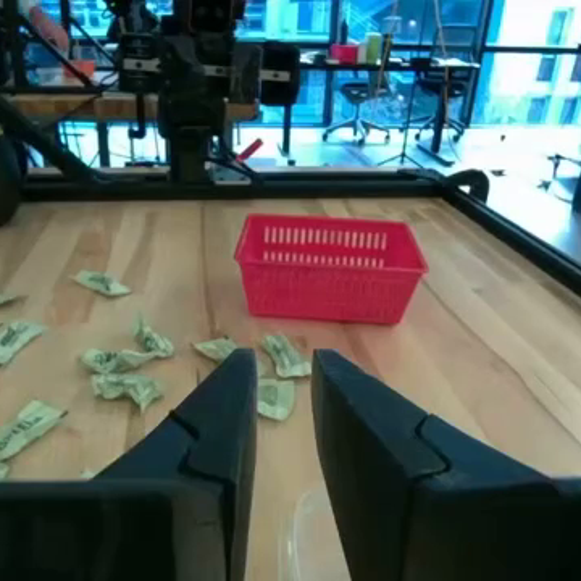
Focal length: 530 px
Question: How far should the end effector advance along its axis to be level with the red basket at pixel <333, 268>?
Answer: Looks like 11.4in.

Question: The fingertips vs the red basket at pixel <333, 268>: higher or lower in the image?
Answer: The fingertips are lower in the image.

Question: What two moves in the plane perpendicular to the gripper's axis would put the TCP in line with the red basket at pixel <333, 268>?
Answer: It's 2.2in right and 2.9in down.

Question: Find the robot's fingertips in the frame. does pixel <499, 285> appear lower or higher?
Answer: Pixel <499, 285> is higher in the frame.

